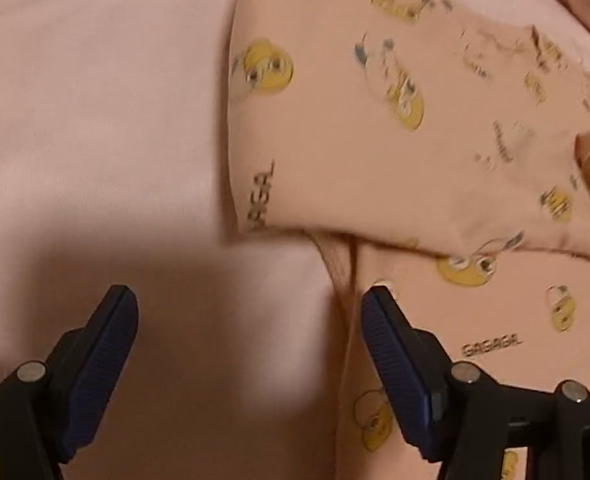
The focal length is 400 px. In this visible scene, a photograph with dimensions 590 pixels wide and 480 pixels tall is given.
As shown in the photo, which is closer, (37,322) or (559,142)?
(37,322)

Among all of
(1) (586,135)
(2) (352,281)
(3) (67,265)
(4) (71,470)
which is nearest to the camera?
(4) (71,470)

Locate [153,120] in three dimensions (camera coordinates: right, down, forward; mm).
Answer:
(-55, -46, 143)

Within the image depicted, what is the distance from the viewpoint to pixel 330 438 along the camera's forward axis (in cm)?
12.4

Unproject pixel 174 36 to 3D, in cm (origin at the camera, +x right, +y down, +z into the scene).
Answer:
(-5.5, -9.3, 16.0)

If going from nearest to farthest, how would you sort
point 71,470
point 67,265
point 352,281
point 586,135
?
point 71,470 < point 67,265 < point 352,281 < point 586,135

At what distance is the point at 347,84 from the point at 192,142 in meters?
0.074

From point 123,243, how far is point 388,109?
0.419ft

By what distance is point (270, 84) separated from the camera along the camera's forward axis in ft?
0.475

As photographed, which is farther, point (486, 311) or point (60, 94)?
point (486, 311)

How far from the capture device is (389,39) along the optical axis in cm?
20.0

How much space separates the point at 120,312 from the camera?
9.7 centimetres

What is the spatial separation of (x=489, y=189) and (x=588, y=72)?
0.816ft

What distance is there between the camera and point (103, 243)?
0.403 ft

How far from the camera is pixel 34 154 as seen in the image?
124 millimetres

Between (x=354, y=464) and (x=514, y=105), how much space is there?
22.1 centimetres

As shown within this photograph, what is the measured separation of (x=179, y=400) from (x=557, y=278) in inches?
7.27

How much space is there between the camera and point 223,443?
0.114 m

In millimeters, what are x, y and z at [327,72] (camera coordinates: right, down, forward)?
(15, -72, 163)

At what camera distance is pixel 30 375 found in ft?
0.220

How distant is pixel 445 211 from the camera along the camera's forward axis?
0.546 feet

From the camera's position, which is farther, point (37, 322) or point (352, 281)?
point (352, 281)

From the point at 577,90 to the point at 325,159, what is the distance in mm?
275
